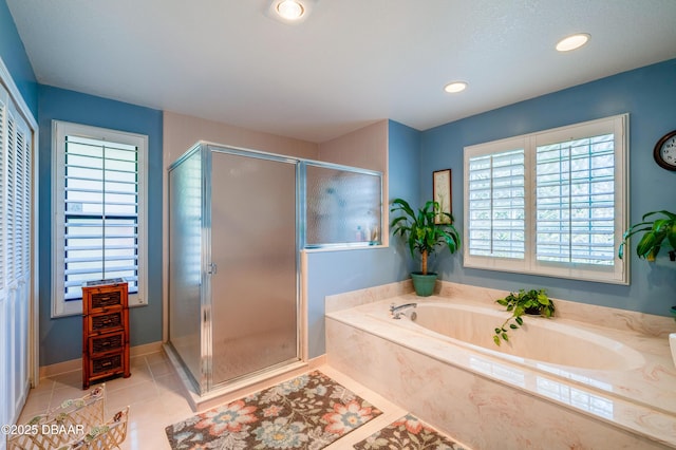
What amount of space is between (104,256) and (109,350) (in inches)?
31.2

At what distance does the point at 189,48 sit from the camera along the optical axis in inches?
72.4

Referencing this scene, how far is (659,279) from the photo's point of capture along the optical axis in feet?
6.54

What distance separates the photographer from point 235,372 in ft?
7.11

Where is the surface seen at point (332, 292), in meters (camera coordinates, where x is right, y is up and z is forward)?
(-0.05, -0.62, 2.66)

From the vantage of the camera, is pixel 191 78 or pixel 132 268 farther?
pixel 132 268

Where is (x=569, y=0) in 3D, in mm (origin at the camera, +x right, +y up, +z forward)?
(1163, 1126, 1449)

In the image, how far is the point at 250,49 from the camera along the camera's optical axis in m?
1.86

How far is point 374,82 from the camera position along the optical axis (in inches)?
90.5

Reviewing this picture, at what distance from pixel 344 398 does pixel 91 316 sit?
2.05m

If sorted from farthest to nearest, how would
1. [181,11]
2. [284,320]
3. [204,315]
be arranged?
[284,320] → [204,315] → [181,11]

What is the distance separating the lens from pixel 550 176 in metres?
2.44

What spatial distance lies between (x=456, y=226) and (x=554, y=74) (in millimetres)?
1541

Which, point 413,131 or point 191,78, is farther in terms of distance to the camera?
point 413,131

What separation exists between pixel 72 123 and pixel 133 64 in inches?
36.4

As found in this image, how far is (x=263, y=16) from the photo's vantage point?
61.7 inches

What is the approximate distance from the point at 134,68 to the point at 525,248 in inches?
136

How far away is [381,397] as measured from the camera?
208 cm

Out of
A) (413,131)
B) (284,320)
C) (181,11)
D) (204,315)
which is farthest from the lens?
(413,131)

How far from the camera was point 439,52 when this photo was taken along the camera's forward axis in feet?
6.22

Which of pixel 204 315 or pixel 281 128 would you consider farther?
pixel 281 128

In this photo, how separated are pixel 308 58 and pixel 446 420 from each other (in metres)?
2.45

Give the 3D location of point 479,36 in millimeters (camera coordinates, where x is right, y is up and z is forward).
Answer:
(848, 1134, 1737)
